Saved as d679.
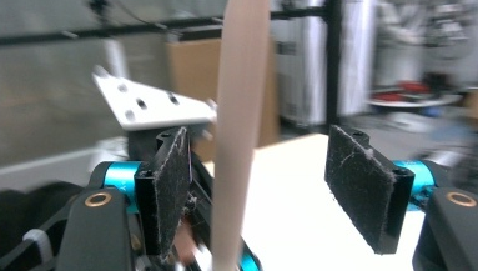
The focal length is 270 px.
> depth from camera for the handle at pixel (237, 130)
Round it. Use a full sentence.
The camera is separated from the handle at pixel (237, 130) by 11 cm.
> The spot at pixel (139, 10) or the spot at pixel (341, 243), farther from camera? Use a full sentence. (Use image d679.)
In terms of distance to the camera, between the spot at pixel (139, 10) and the spot at pixel (341, 243) the larger belongs to the spot at pixel (139, 10).
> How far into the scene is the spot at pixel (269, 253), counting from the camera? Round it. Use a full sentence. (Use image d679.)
As far as I can tell, the spot at pixel (269, 253) is 40 cm from the camera.
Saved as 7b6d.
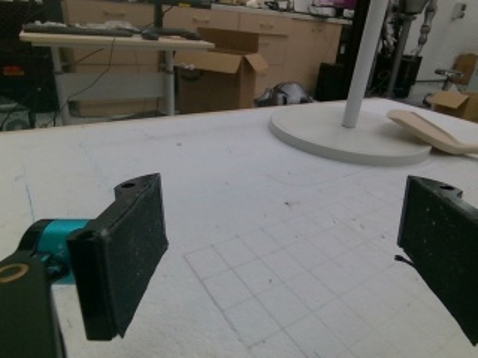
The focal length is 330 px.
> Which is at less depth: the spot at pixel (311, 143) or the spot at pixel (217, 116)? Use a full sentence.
Of the spot at pixel (311, 143) and the spot at pixel (217, 116), the one in front from the camera's view is the spot at pixel (311, 143).
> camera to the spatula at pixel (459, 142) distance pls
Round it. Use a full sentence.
The camera is separated from the spatula at pixel (459, 142) by 40 cm.
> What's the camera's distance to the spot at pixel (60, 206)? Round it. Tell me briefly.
The depth of the spot at pixel (60, 206) is 24 cm.
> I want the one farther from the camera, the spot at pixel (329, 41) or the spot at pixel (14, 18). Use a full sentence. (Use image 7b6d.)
Depth comparison of the spot at pixel (329, 41) and the spot at pixel (14, 18): the farther is the spot at pixel (329, 41).
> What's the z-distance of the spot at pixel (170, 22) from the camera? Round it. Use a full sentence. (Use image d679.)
The spot at pixel (170, 22) is at a depth of 110 cm.
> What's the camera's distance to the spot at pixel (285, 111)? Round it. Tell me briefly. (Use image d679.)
The depth of the spot at pixel (285, 111) is 232 cm.
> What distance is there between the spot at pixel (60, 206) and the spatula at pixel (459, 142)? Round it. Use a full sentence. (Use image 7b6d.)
The straight-line distance between the spot at pixel (60, 206) and the spatula at pixel (459, 142) is 45 cm.
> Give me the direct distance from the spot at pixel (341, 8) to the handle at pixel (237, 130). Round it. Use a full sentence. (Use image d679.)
Measured in 3D, the distance from the spot at pixel (341, 8) to the handle at pixel (237, 130) is 130 cm.
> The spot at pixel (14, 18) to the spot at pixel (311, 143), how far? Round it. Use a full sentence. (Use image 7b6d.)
The straight-line distance between the spot at pixel (14, 18) and the spot at pixel (311, 143) is 251 cm.
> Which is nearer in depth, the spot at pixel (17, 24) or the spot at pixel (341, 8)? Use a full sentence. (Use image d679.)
Measured from the camera, the closer of the spot at pixel (17, 24) and the spot at pixel (341, 8) is the spot at pixel (341, 8).
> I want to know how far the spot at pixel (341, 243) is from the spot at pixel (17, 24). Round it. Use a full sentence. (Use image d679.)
The 3D distance between the spot at pixel (341, 243) and the spot at pixel (17, 24) comes to 221 cm.
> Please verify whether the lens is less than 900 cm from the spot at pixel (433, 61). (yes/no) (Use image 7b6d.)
Yes.
